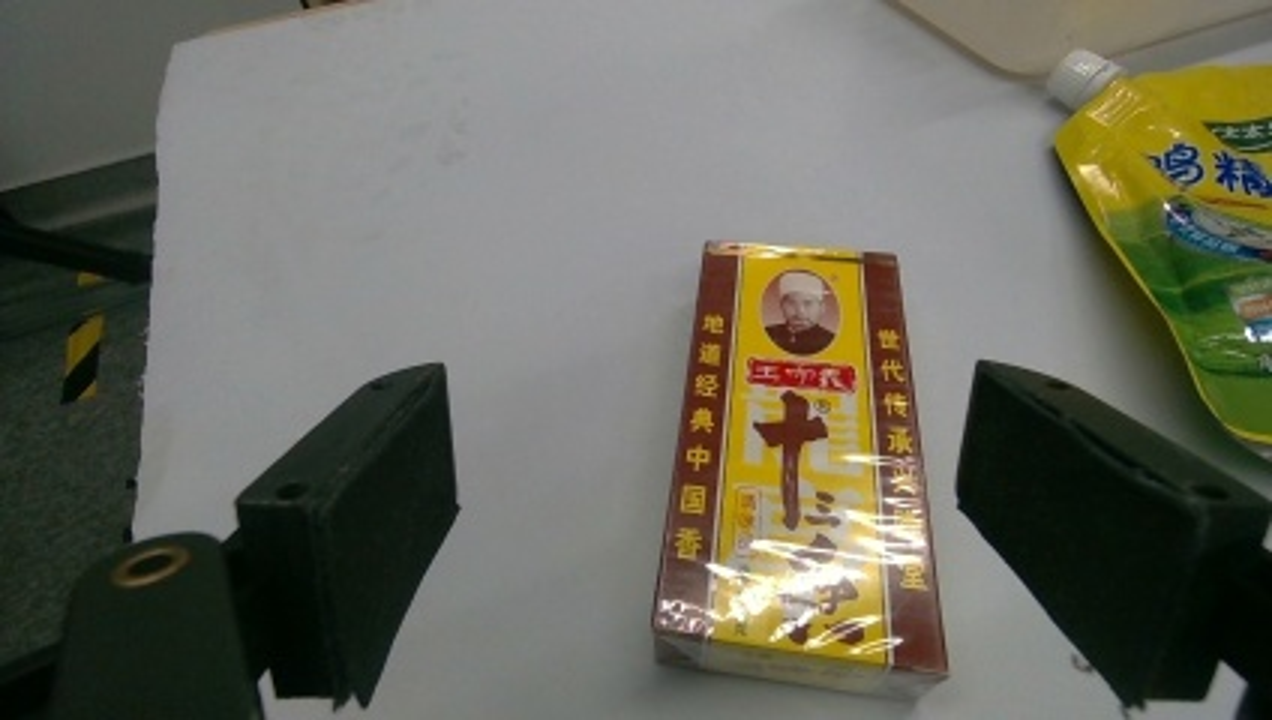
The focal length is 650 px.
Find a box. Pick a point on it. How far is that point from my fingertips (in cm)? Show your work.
Where the fingertips would meet: at (692, 403), depth: about 11.4 cm
Box: at (802, 481), depth: about 15.1 cm
Forward = object depth - fingertip depth = 15.1 - 11.4 = 3.7 cm
Right of the fingertips: about 2.9 cm
Down from the fingertips: about 2.1 cm
Straight-line distance = sqrt(forward^2 + right^2 + down^2) = sqrt(3.7^2 + 2.9^2 + 2.1^2) = 5.1 cm
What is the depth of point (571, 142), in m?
0.284
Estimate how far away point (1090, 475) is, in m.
0.071
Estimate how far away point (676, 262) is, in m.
0.234
